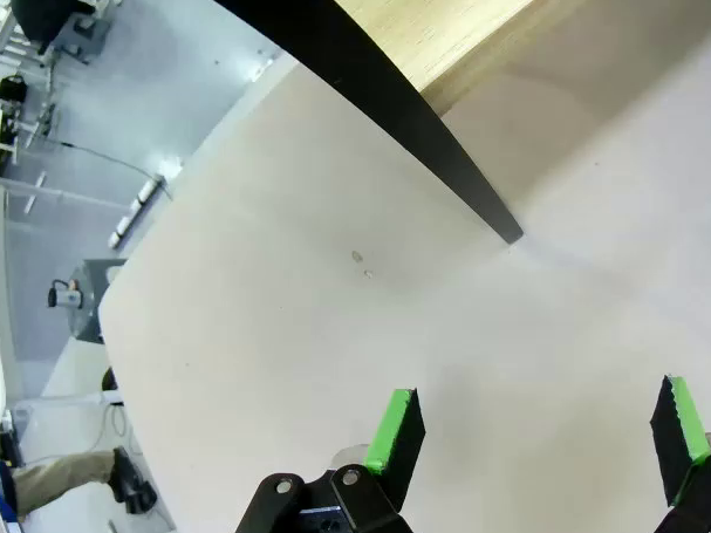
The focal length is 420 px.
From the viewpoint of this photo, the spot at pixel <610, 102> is 213 mm away.
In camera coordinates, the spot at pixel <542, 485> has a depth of 198 mm.
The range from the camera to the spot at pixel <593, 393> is 197 mm.
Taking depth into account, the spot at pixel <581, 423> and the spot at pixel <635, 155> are 157 mm apart.
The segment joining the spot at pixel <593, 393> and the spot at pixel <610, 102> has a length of 172 mm.
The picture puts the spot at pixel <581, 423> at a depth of 197 mm.
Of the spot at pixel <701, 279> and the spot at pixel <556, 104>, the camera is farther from the spot at pixel <556, 104>.
